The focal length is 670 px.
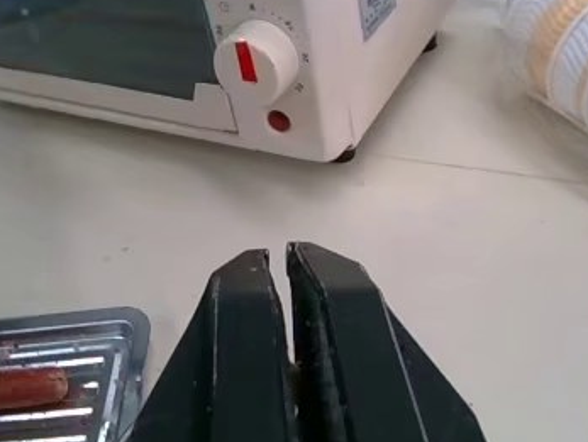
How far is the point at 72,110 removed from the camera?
16.70 inches

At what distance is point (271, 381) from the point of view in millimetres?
65

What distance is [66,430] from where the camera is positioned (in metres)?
0.267

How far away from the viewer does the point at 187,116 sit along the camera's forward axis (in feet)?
1.214

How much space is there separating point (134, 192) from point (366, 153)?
134mm

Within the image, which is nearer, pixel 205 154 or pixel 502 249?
pixel 502 249

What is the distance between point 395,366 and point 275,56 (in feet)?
0.784

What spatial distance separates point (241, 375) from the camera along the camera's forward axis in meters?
0.066

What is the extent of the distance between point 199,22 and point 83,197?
0.435 feet

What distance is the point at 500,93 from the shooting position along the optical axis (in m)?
0.390

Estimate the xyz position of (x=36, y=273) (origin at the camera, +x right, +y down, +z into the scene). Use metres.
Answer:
(-0.137, 0.028, 0.347)

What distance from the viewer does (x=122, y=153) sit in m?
0.414

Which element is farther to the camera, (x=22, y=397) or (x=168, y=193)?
(x=168, y=193)

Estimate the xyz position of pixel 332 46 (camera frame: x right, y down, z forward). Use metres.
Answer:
(0.017, -0.079, 0.305)

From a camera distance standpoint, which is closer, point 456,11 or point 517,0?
point 517,0

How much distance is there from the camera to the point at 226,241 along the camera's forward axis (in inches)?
13.42

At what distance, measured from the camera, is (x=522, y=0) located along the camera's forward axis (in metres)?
0.334

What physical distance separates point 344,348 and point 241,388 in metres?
0.012

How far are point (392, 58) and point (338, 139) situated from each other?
64mm

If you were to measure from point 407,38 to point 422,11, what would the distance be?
2.3 centimetres

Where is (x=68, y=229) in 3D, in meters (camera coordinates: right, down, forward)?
(-0.128, 0.005, 0.370)

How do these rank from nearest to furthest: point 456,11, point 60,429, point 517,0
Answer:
point 60,429 → point 517,0 → point 456,11

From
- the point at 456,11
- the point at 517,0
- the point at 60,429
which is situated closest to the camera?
the point at 60,429
